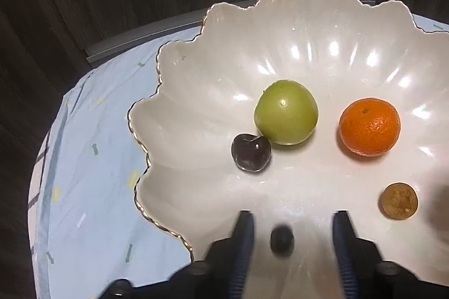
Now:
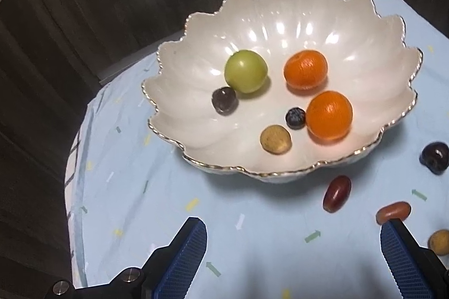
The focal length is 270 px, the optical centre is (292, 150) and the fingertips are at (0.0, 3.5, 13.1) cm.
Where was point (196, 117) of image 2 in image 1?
[205, 168]
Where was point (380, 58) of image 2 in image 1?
out of view
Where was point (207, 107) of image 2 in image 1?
[224, 154]
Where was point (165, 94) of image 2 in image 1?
[162, 130]
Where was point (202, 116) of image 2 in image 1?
[215, 168]
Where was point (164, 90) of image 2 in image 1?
[160, 123]
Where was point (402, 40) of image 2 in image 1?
out of view
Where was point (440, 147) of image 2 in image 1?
out of view
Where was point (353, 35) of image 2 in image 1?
[426, 82]
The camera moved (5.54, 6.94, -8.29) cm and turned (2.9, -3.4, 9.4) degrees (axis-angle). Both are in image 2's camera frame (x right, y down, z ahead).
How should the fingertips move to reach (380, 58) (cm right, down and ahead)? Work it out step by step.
Same point in image 1: out of view, so can't triangulate
Depth by eye ≈ 28.5 cm
Right of the camera ≈ 10.1 cm
Down from the camera ≈ -10.6 cm
From the fingertips = (right, down, depth) - fingertips = (10.1, -10.6, 28.5) - (0.0, 3.5, 13.1) = (10.1, -14.1, 15.4) cm
Between the fingers? no
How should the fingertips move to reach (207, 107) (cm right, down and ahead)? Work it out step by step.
Same point in image 1: (224, 154)
Lens distortion: small
Without the rotation = (224, 154) rotated by (-2.9, 3.4, -9.4) degrees = (243, 177)
Disparity in y = 177 - 107 = 70 px
Pixels from centre = 177 - 150 = 27 px
Depth = (focal length × move down - pixels from centre × move ahead) / disparity = (270 × 6.94 - 27 × (-8.29)) / 70 = (1873.8 - (-223.83)) / 70 = 2097.63 / 70 = 30.0 cm
Right of the camera ≈ -9.8 cm
Down from the camera ≈ -5.0 cm
From the fingertips = (right, down, depth) - fingertips = (-9.8, -5.0, 30.0) - (0.0, 3.5, 13.1) = (-9.8, -8.5, 16.9) cm
Between the fingers? no
